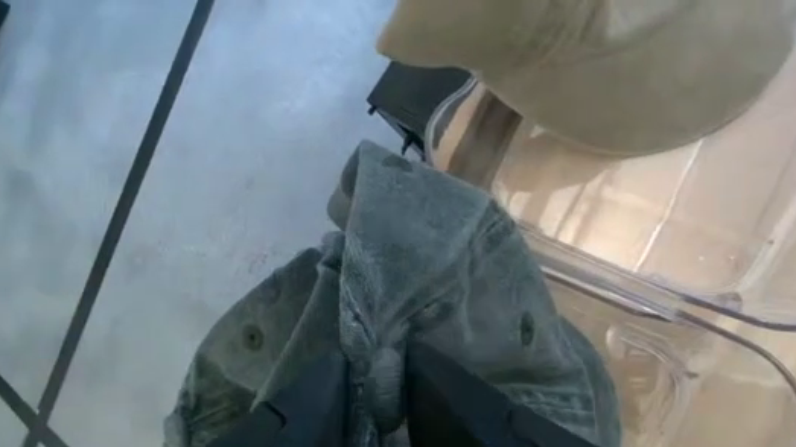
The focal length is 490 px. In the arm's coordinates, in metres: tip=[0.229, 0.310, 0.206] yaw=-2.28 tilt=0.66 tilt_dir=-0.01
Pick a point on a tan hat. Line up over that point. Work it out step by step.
Tan hat: pixel (629, 73)
Spot straight below the gripper: (377, 364)
Error right in the image ≈ 0.070 m
Error up in the image ≈ 0.132 m
Image right, in the arm's axes = (cos(yaw), sin(yaw)) = (cos(-2.28), sin(-2.28)) = (-0.651, -0.759)
Image up, in the arm's axes = (-sin(yaw), cos(yaw)) = (0.759, -0.651)
Move = error right × image right + error up × image up = 0.070 × (-0.651, -0.759) + 0.132 × (0.759, -0.651) = (0.055, -0.139) m
New position = tip + move = (0.229, 0.310) + (0.055, -0.139) = (0.284, 0.171) m
Length of the move = √(0.055² + (-0.139)²) = 0.149 m
Lined up to begin with (within 0.02 m)? 0.149 ≥ 0.02, so no
